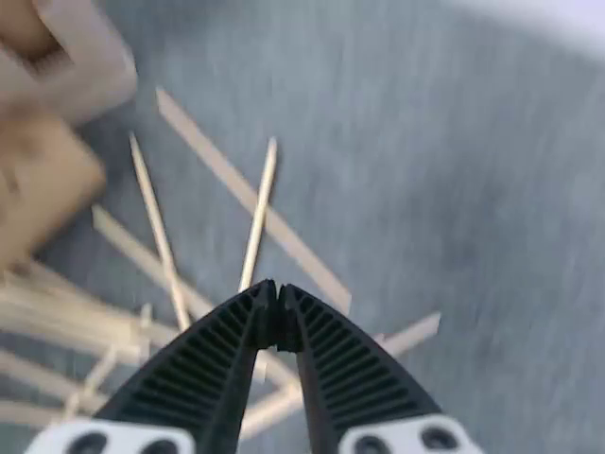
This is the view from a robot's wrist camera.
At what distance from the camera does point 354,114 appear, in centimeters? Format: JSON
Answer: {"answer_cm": 29.5}
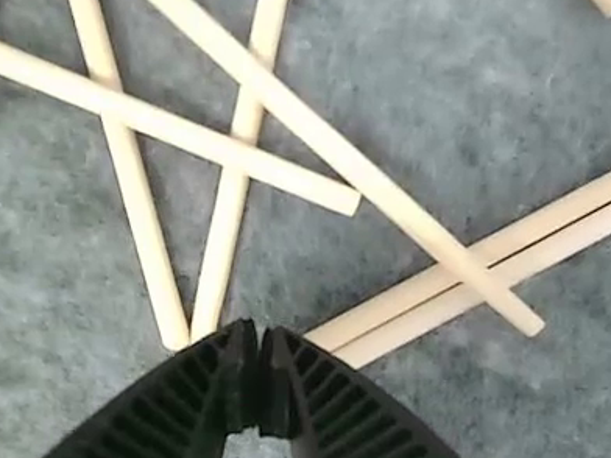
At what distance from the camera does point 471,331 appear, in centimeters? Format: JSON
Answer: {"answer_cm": 15.3}
